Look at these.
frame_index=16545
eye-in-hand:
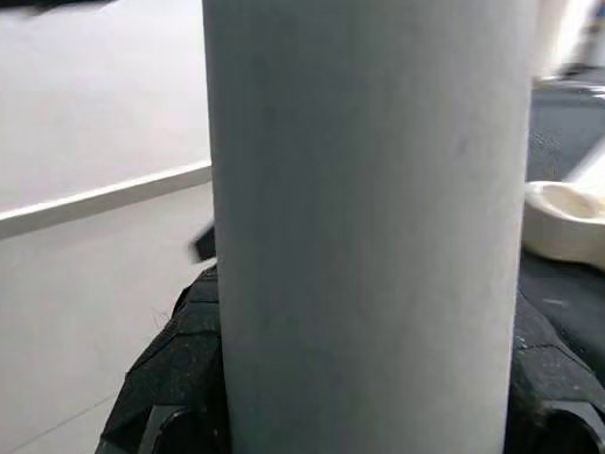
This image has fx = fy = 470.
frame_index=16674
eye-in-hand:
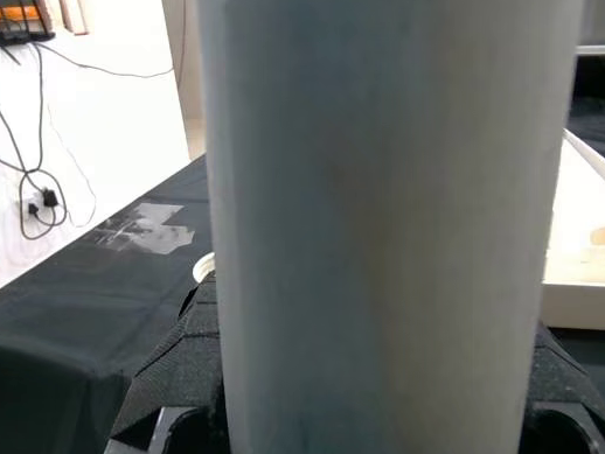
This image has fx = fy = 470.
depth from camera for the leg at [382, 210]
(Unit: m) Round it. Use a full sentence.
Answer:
Along the camera's viewing axis, the leg at [382, 210] is 0.05 meters out.
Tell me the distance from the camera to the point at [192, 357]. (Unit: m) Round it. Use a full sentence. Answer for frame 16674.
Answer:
The distance between the lens and the point at [192, 357] is 0.07 meters.
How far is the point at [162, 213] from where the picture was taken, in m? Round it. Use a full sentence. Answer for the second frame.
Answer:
The point at [162, 213] is at a depth of 0.60 meters.
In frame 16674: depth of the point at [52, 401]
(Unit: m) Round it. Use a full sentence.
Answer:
In camera coordinates, the point at [52, 401] has a depth of 0.35 meters.
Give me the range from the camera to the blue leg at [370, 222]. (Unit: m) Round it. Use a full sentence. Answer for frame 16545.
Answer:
The blue leg at [370, 222] sits 0.05 meters from the camera.
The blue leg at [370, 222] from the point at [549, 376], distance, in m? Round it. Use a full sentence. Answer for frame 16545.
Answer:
A straight line from the blue leg at [370, 222] to the point at [549, 376] would be 0.03 meters long.
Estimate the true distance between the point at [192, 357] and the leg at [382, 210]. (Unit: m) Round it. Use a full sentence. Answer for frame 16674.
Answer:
distance from the point at [192, 357] to the leg at [382, 210] is roughly 0.04 meters
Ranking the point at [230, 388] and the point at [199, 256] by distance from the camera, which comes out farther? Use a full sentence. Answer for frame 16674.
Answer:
For the point at [230, 388] versus the point at [199, 256], the deeper object is the point at [199, 256].
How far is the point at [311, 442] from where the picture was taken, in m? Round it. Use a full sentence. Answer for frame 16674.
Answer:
Measured from the camera, the point at [311, 442] is 0.06 meters away.
